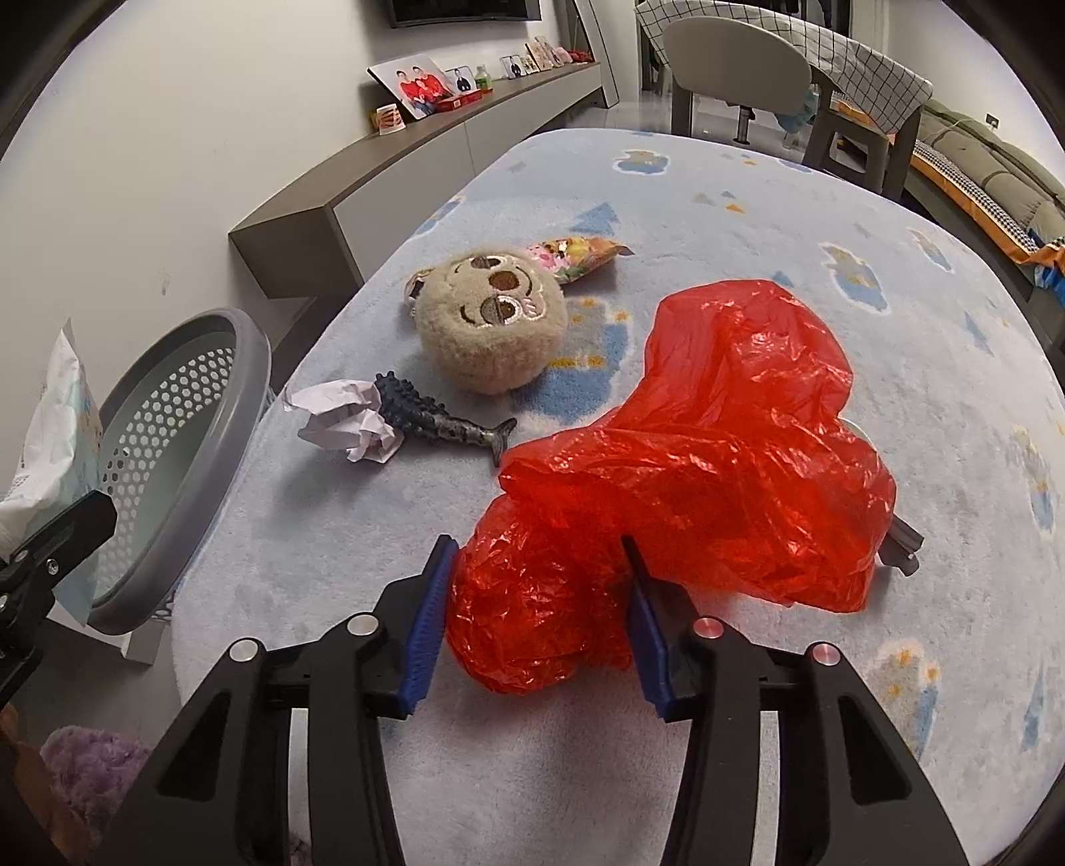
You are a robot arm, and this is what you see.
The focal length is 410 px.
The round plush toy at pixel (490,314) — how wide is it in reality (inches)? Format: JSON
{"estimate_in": 2.5}
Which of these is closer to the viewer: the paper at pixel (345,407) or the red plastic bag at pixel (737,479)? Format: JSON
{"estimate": "red plastic bag"}
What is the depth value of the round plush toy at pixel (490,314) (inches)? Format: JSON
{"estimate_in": 6.1}
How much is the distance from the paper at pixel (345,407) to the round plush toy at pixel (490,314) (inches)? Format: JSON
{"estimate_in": 2.7}
